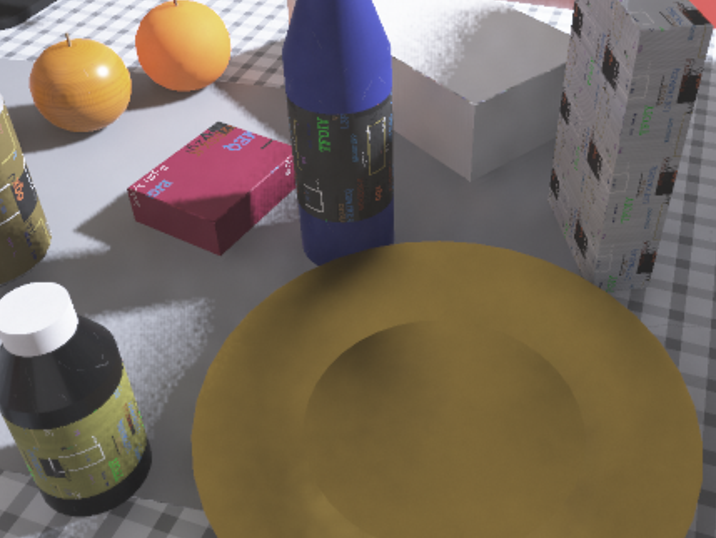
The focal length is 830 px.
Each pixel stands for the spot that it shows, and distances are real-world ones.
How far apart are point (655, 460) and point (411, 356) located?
0.449 ft

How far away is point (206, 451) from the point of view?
0.403m

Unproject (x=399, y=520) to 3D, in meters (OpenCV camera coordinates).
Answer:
(0.019, 0.115, 0.387)

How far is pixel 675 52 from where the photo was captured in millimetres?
386

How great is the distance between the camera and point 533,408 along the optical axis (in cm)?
42.9

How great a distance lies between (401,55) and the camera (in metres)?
0.590

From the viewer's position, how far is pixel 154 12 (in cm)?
65.0

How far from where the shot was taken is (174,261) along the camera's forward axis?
53.1cm

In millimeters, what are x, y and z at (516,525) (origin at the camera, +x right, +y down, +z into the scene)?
(73, 117, 382)

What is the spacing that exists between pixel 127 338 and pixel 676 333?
315 millimetres

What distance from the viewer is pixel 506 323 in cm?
47.1

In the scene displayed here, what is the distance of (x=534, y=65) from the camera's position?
22.53 inches

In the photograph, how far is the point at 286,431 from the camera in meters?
0.423

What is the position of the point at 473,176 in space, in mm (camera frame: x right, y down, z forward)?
(82, -66, 578)

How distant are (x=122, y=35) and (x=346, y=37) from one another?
1.393 feet
